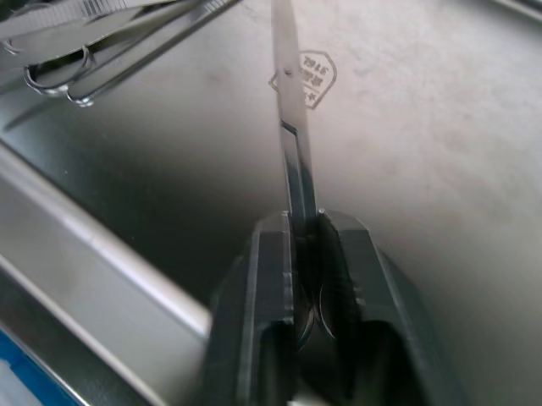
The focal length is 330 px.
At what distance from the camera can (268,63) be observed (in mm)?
133

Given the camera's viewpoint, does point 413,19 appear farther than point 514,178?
Yes

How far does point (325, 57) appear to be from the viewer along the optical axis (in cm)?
13.8

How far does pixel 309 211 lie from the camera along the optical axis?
0.102m

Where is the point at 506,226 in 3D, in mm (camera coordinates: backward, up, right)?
(-115, -10, 83)

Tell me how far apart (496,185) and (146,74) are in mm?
145

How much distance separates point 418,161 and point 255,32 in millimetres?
88

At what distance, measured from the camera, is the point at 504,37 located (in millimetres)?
146

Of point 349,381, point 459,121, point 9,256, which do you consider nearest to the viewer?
point 349,381

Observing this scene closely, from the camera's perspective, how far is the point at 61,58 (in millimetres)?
138

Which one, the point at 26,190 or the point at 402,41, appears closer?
the point at 26,190

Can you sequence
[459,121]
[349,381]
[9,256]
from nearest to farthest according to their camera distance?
[349,381] → [9,256] → [459,121]

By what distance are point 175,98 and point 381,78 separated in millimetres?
85

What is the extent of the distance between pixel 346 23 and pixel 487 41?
0.206 feet

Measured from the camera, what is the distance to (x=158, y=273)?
0.338ft

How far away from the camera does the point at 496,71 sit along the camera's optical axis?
14.1cm

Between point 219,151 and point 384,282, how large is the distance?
7.6cm

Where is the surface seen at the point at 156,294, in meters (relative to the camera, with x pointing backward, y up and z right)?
(-0.100, -0.029, -0.035)

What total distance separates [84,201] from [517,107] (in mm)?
172

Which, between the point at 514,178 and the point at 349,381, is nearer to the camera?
the point at 349,381

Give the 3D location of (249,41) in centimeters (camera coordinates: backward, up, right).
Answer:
(-14.2, 6.7, -0.9)

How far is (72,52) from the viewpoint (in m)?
0.139

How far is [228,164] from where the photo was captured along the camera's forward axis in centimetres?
11.7
